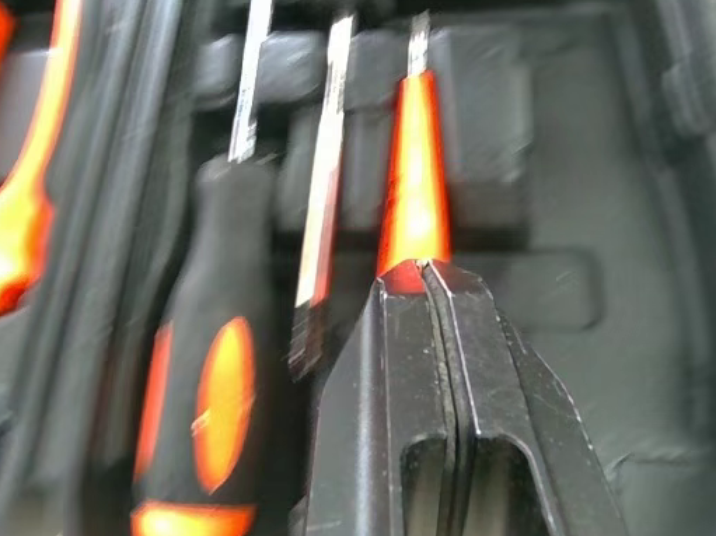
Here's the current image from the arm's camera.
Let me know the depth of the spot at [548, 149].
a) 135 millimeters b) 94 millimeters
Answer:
a
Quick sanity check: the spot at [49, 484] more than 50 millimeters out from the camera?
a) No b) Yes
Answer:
b
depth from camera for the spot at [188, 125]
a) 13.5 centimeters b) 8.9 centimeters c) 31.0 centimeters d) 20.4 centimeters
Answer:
a
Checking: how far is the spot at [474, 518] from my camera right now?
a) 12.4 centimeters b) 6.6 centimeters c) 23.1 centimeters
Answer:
b
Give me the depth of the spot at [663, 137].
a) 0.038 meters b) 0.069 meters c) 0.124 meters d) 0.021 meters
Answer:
c
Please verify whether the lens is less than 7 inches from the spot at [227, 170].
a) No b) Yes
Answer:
b
